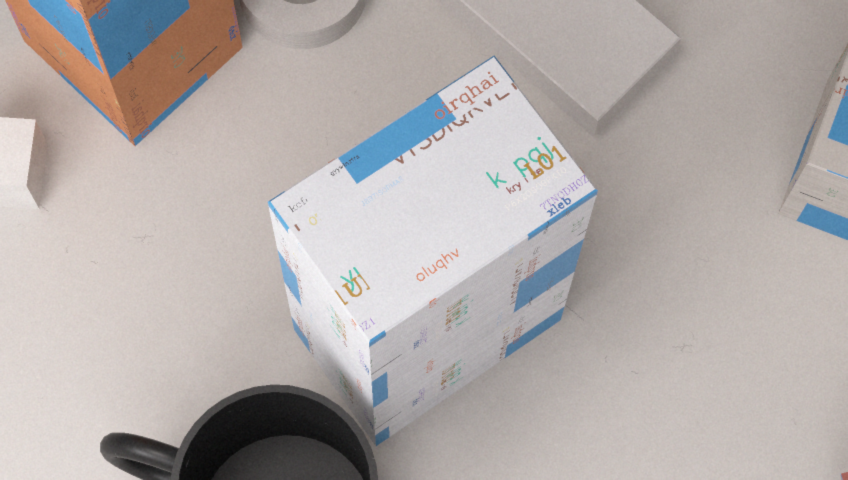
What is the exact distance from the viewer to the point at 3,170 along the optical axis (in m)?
0.83

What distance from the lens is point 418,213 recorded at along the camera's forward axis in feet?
2.22

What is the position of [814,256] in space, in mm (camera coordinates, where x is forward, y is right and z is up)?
(855, 173, -7)

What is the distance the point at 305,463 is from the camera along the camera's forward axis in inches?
32.31

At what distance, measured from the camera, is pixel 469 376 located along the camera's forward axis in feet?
2.70

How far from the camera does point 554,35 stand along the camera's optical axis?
2.832 ft

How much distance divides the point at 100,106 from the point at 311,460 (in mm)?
184

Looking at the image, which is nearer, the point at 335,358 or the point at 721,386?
the point at 335,358

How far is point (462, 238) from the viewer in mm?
675

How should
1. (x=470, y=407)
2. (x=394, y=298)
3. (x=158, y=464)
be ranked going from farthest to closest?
(x=470, y=407)
(x=158, y=464)
(x=394, y=298)

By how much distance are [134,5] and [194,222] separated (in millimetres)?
129

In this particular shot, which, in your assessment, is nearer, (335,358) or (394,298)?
(394,298)

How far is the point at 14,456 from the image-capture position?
0.82m

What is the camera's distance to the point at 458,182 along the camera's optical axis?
68.1cm

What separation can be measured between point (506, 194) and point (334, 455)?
0.19 metres

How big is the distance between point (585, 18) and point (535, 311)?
5.90 inches

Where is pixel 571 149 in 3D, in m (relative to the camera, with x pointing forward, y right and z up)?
(0.870, 0.066, 0.041)
